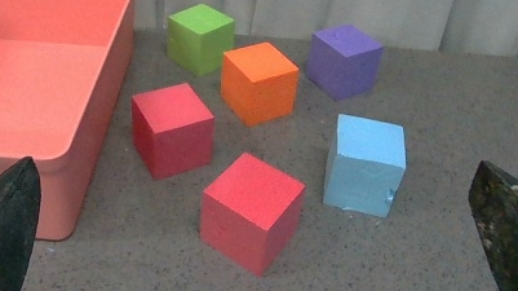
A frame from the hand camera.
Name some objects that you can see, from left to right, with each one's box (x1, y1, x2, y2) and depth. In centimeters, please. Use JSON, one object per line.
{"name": "pink cube", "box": [132, 83, 214, 180], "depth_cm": 46.4}
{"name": "green cube", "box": [167, 4, 235, 76], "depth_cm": 61.1}
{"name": "pink cube", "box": [200, 154, 305, 277], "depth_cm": 38.7}
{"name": "orange cube", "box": [221, 43, 298, 127], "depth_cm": 53.3}
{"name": "purple cube", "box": [306, 25, 382, 100], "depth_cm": 58.5}
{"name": "light blue cube", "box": [323, 114, 406, 217], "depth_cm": 43.6}

